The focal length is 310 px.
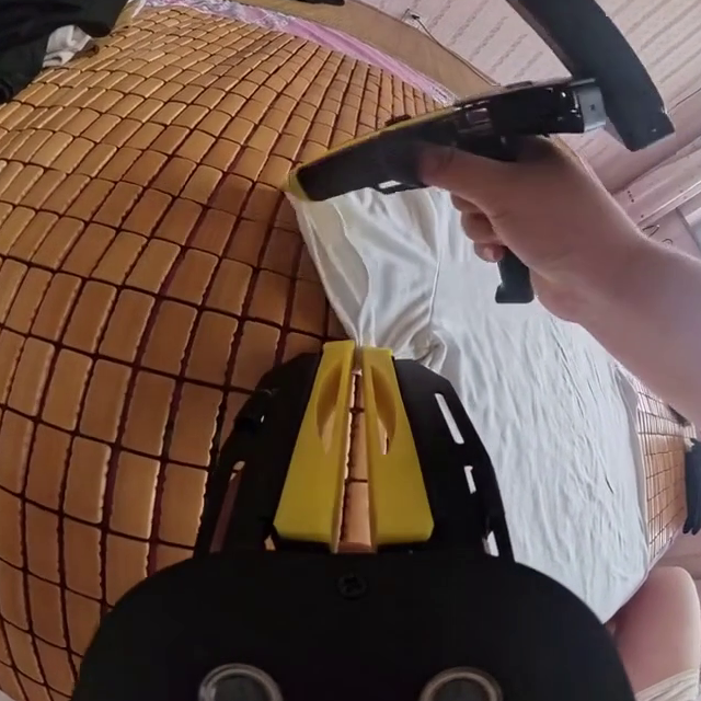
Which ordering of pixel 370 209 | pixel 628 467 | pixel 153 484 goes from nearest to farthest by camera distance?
1. pixel 153 484
2. pixel 370 209
3. pixel 628 467

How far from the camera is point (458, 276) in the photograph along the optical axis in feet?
0.900

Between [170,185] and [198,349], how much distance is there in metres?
0.124

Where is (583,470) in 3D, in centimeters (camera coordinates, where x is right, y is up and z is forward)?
(25.7, -13.5, 26.9)

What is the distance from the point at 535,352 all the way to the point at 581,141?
1.852 metres

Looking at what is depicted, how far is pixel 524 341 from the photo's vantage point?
0.950 ft

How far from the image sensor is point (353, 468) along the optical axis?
0.539 ft

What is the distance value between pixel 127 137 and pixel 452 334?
12.25 inches

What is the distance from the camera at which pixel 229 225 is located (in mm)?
184

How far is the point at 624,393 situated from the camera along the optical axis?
1.258 feet

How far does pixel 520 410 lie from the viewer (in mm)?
249

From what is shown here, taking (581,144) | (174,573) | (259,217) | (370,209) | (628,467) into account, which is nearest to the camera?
(174,573)

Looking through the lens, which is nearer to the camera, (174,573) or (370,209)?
(174,573)

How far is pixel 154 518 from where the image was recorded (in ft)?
0.372

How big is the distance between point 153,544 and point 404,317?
7.98 inches

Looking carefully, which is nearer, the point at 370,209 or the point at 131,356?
the point at 131,356

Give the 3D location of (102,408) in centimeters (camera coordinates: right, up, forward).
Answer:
(-11.8, -2.8, 11.8)

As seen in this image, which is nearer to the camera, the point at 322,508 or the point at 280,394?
the point at 322,508

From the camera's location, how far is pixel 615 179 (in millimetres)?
1285

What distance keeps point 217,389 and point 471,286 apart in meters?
0.239

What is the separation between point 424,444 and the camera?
0.079 m

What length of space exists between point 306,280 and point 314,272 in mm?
10

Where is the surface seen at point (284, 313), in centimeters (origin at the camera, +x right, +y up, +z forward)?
(-3.9, 2.1, 17.8)
